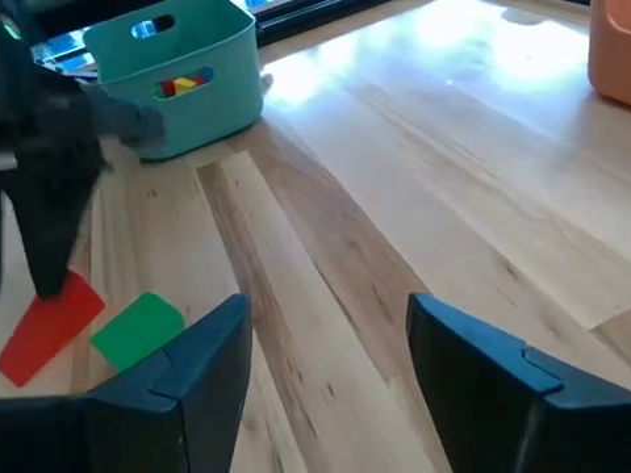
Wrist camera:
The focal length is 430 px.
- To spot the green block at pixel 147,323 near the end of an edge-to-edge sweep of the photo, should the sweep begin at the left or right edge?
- right
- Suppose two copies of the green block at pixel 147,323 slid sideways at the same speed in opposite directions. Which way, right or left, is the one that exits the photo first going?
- left
